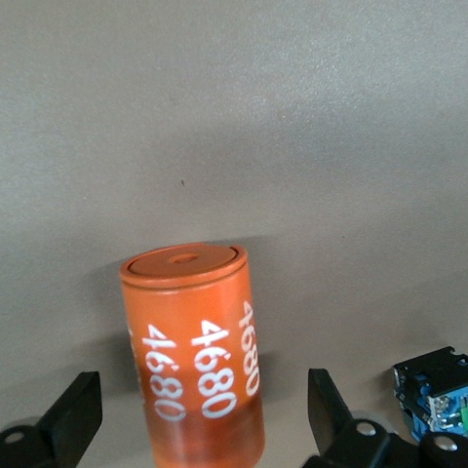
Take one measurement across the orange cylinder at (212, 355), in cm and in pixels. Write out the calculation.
Physical span: about 4.4 cm
Endpoints: (135, 364), (258, 351)
Span in pixels = sqrt((258 - 135)^2 + (364 - 351)^2) = 124 px
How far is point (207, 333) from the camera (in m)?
0.121
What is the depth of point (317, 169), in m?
0.159
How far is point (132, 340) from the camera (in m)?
0.132
